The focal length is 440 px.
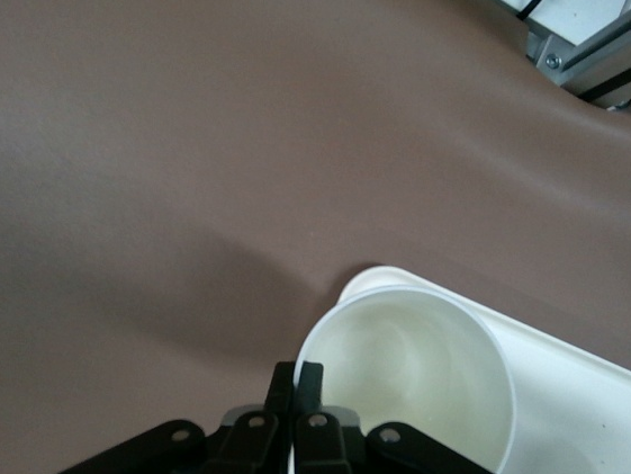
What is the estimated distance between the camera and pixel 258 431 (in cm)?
11.5

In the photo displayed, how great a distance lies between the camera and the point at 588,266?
32.0 cm

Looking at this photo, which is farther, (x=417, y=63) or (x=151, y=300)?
(x=417, y=63)

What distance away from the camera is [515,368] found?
30.3 centimetres

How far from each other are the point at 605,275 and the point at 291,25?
0.294m

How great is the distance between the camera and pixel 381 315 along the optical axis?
19.8 centimetres

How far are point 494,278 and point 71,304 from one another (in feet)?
0.924

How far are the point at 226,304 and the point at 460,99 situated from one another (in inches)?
8.68

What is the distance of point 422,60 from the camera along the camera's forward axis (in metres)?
0.315

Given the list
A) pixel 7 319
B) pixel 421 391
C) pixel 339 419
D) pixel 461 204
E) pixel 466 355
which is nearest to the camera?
pixel 339 419

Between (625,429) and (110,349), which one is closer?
(110,349)

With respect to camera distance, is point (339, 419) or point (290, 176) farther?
point (290, 176)

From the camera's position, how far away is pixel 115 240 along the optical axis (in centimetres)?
27.7

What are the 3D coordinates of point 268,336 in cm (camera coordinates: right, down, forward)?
(-3.1, 6.4, 28.4)

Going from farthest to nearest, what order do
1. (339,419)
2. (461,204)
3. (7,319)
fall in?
(461,204) → (7,319) → (339,419)

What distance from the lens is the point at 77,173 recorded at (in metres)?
0.277

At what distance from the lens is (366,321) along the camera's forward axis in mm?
203

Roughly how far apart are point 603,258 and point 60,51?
406 millimetres

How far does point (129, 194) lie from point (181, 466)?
0.211m

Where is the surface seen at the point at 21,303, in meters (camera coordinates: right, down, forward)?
(-0.178, 0.040, 0.267)

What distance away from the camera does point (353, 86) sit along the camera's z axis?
0.306 meters

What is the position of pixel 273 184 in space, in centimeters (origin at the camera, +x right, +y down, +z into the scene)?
(-2.8, -3.5, 29.3)

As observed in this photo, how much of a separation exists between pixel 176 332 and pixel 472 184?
8.96 inches
